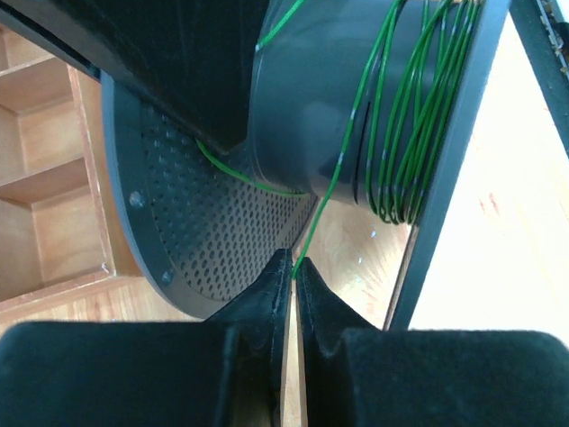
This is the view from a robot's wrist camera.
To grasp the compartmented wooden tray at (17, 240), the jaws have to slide left.
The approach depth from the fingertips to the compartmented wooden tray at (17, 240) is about 9cm.
